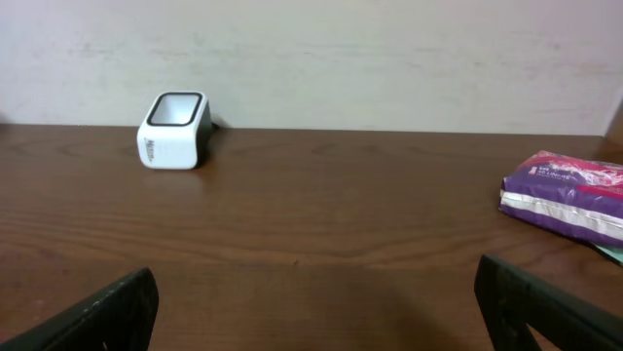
<question>Please tell me the depth of the surface at (432,66) as seen from the camera. Report lengths in centimetres. Digits only.</question>
<answer>53.5</answer>
<question>Checking: how far is the surface at (151,231) from my camera right now (centimetres)? Digits only.</question>
<answer>36.6</answer>
<question>distance from camera to the surface at (26,202) (centimetres)? Digits only.</question>
<answer>41.1</answer>
